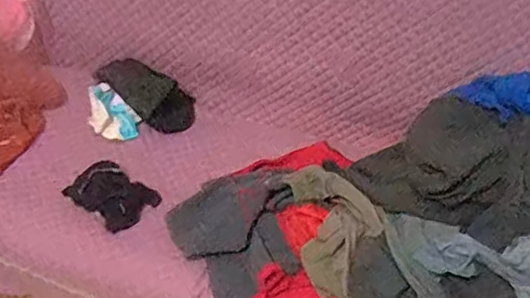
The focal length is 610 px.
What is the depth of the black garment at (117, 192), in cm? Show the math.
Endpoints: (81, 173), (140, 220)
True size: about 16.8 cm
Size in the image = sqrt((140 - 81)^2 + (220 - 173)^2) = 75 px
Distance from the camera = focal length * true size / size in the image = 610 * 16.8 / 75 = 136.6 cm
